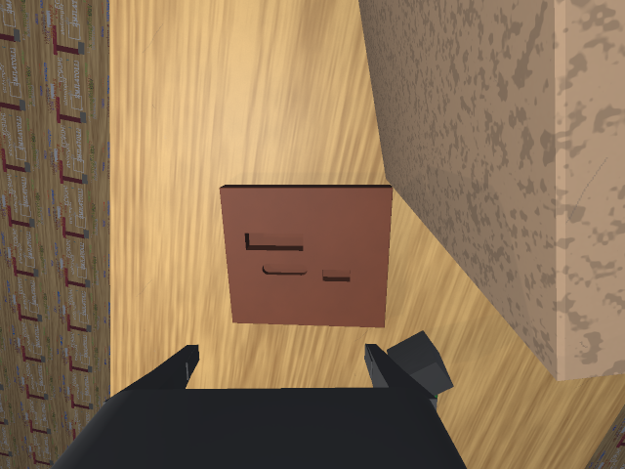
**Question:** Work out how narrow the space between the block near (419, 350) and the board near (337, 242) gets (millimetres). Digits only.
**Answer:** 30

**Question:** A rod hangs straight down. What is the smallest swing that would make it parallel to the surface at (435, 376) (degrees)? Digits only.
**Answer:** 90

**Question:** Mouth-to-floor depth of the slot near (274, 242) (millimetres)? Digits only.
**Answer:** 12

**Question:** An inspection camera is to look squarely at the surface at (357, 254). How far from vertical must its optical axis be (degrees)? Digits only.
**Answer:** 0

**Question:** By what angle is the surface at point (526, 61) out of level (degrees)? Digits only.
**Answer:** 90

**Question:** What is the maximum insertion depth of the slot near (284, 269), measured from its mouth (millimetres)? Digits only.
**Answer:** 5

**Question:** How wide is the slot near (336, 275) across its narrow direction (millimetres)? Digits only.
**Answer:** 11

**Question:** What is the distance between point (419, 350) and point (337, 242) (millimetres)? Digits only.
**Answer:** 119

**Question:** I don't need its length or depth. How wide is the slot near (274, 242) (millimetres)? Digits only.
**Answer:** 15

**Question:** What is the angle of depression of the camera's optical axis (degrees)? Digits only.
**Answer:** 71

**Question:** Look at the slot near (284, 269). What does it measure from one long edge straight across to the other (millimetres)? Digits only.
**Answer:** 10

